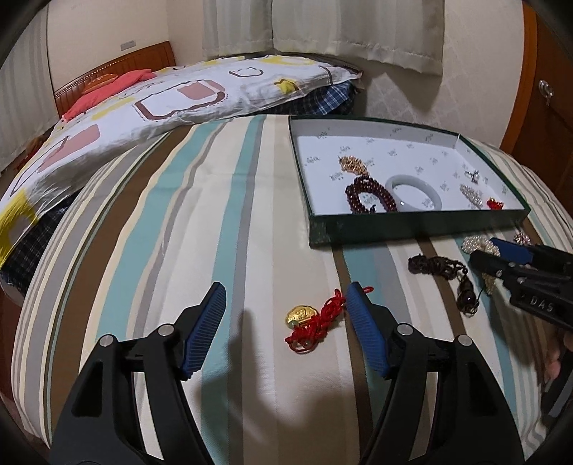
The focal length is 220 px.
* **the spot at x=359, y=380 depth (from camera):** 104 millimeters
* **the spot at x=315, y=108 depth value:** 743 millimeters
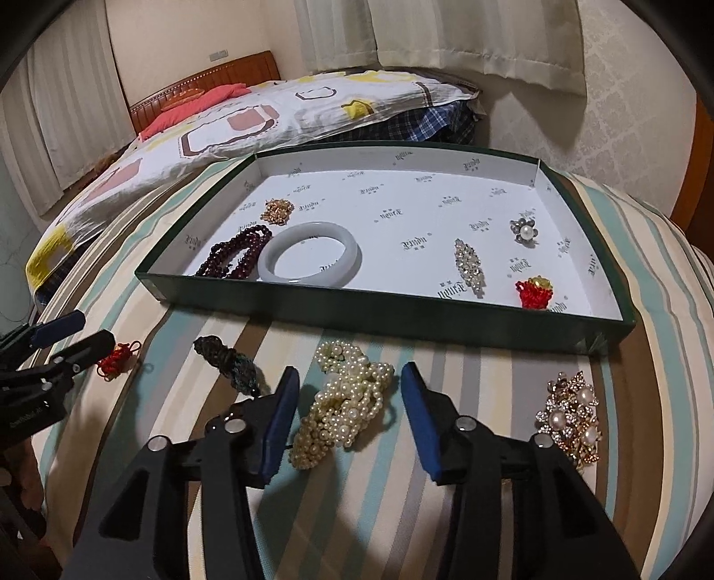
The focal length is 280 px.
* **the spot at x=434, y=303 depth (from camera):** 108 millimeters
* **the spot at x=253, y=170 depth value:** 284 millimeters
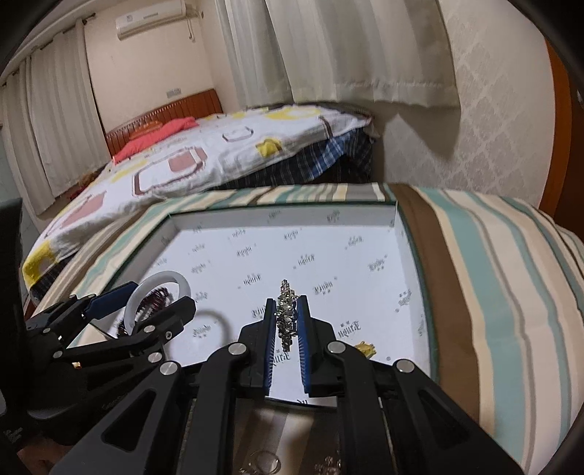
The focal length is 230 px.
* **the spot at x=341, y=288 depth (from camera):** 194 millimeters
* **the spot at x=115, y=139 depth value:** 1705 millimeters
